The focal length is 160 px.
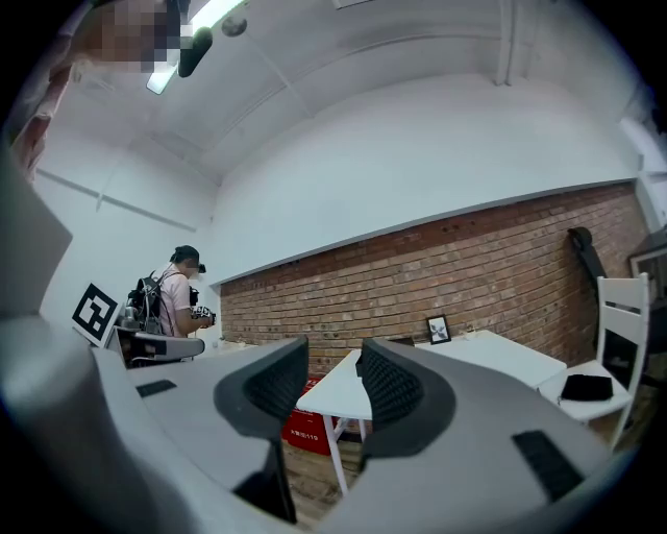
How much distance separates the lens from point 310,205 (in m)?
1.12

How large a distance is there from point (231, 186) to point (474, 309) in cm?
285.0

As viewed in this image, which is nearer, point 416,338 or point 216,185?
point 416,338

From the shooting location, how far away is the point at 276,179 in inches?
54.68

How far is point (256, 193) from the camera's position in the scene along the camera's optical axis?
4.881 feet

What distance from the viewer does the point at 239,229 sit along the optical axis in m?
1.48

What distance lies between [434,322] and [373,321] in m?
0.35

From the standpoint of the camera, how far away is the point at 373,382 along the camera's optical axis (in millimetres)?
78

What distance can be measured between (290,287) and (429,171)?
129.2 cm

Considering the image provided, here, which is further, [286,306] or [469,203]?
[286,306]

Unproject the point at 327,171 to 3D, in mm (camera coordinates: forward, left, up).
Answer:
(1129, 57, 722)

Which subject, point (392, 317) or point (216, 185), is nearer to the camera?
point (392, 317)

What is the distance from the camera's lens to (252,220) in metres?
1.40

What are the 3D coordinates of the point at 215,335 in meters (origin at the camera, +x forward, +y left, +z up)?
(1.456, 1.385, -0.833)

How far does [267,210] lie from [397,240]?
1.15 m

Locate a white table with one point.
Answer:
(490, 357)

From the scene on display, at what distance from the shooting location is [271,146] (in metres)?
1.63

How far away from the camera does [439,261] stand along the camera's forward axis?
0.82m
